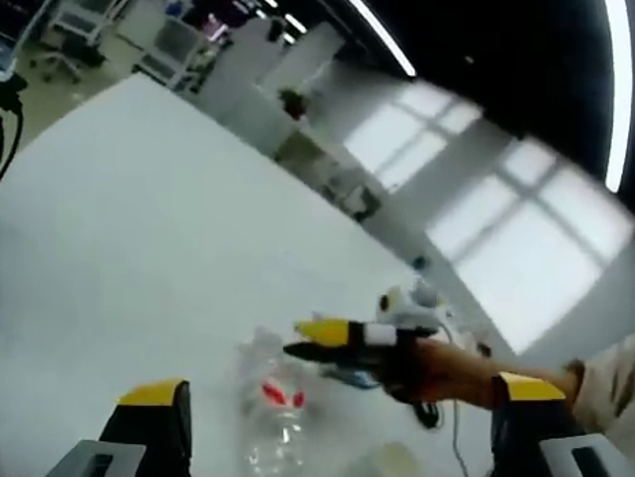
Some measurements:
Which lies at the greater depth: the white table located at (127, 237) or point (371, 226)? point (371, 226)
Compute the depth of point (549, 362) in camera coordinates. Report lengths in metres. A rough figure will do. 1.68 m
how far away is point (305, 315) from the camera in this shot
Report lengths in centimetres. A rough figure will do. 48 cm
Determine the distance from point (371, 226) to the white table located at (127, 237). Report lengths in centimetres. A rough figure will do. 190 cm
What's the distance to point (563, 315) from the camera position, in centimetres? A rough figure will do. 175 cm
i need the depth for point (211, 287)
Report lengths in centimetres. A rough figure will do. 36 cm
